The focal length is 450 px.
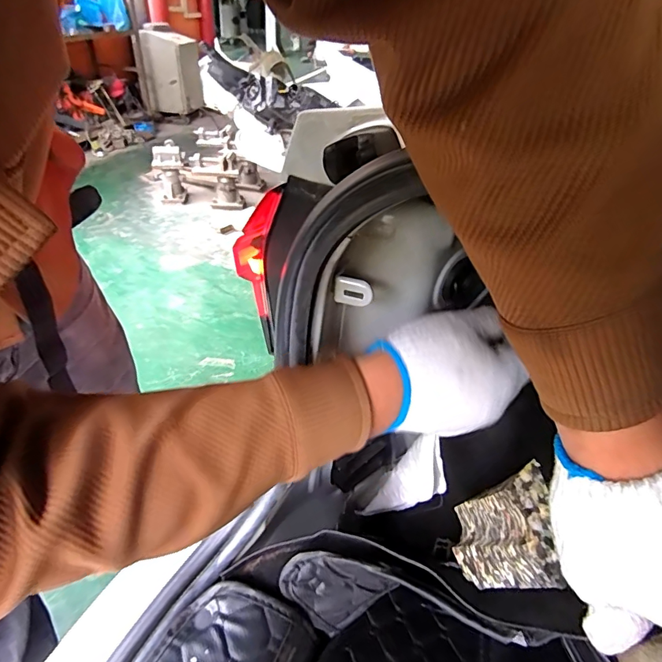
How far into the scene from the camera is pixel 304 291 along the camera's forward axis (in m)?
0.306

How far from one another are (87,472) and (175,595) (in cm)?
24.8

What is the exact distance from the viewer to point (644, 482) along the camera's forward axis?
0.623 feet

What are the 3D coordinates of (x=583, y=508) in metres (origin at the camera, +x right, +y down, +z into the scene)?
(0.117, 0.082, 0.208)

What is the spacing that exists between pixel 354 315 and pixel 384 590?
262 mm

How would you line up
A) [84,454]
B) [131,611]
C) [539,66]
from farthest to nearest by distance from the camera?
[131,611] → [84,454] → [539,66]

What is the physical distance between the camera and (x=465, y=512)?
38.2 centimetres

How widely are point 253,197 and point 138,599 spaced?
2.377m

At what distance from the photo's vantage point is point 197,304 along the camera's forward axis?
1.825 meters

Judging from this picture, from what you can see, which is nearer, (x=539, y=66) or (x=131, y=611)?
(x=539, y=66)

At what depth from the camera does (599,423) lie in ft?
0.641

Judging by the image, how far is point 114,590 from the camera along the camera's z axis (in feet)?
1.593

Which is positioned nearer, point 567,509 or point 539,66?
point 539,66

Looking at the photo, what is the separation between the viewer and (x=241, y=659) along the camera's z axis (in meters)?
0.362

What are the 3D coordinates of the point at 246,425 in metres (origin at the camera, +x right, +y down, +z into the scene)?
(-0.049, 0.055, 0.262)

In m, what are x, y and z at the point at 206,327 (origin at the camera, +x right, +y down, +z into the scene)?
(-0.487, -0.015, 1.749)

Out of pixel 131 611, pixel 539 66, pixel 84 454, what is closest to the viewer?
pixel 539 66

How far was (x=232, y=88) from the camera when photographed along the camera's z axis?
1.862 metres

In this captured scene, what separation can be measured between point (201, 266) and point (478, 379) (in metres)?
1.883

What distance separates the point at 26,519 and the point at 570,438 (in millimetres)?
260

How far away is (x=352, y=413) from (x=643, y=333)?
0.513 feet

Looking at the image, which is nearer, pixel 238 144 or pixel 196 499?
pixel 196 499

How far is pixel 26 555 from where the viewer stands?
209 mm
